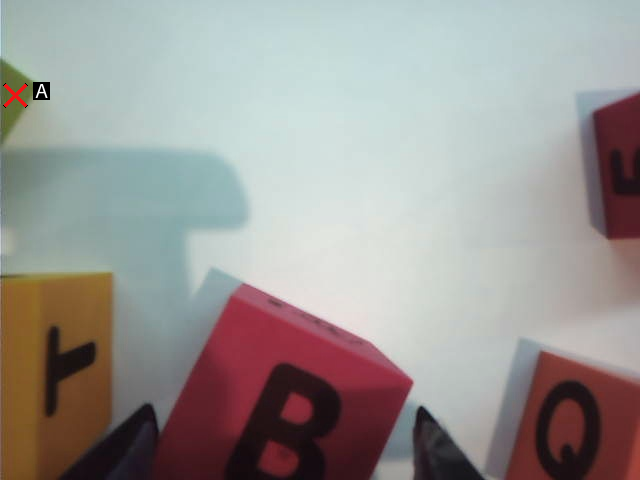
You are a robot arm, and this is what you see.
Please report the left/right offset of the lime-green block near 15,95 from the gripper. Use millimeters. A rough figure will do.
left 89
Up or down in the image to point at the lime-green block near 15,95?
up
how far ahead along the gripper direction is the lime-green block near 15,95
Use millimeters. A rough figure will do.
81
